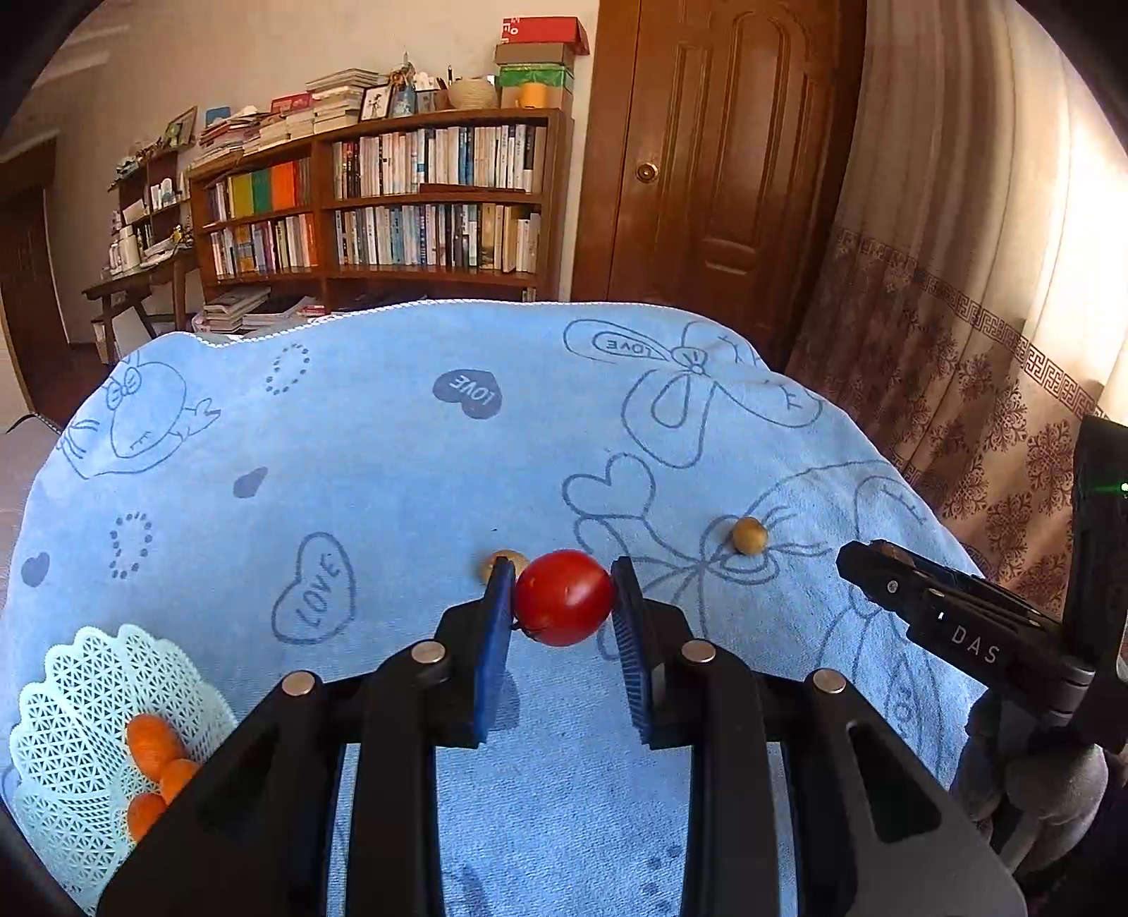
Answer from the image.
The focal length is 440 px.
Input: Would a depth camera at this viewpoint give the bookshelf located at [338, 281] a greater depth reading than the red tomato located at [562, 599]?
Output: yes
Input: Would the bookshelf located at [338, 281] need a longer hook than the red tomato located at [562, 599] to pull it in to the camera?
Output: yes
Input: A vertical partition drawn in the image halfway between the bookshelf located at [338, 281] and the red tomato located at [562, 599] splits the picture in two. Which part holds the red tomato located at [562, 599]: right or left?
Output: right
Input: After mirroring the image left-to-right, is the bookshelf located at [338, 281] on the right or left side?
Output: right
